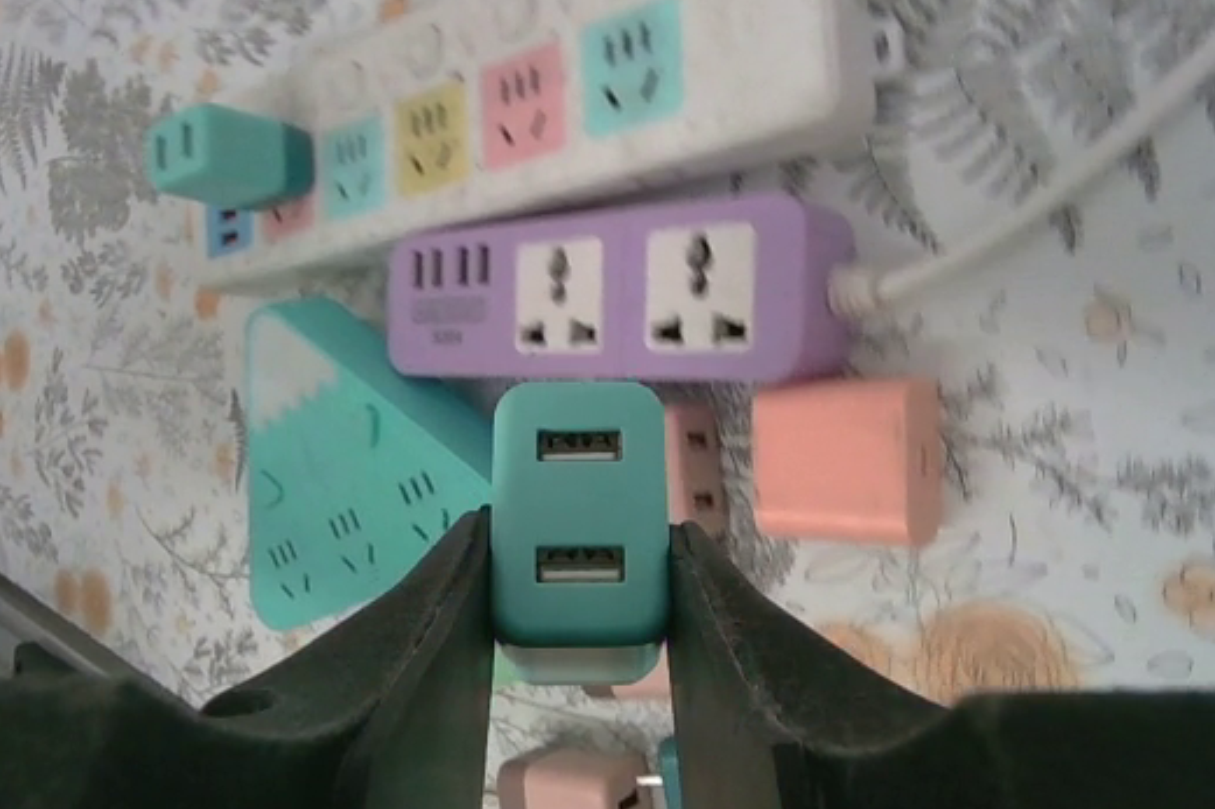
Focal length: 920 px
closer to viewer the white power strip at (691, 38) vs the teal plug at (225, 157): The white power strip.
